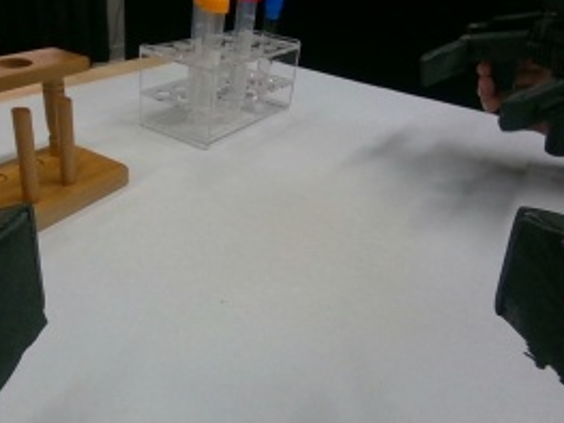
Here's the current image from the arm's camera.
**How far is the spot at pixel (x=80, y=127) from me, looking through this camera (centimeters)?**
That's 40.4cm.

**The spot at pixel (x=251, y=299) and the spot at pixel (x=31, y=415): which one is nearer to the camera?**
The closer one is the spot at pixel (x=31, y=415).

**Compare the depth of the spot at pixel (x=438, y=177) and the spot at pixel (x=541, y=138). Which is farther?**
The spot at pixel (x=541, y=138), by depth.

**How far is the spot at pixel (x=541, y=138) to the spot at pixel (x=466, y=303) (centimeters)?**
Just about 35.0cm.

**So how far away from us is the spot at pixel (x=234, y=226) in this picture (centimeters)?**
The depth is 30.4cm.

**please estimate depth for the spot at pixel (x=466, y=303)
Answer in centimeters.**
Looks like 27.5cm.

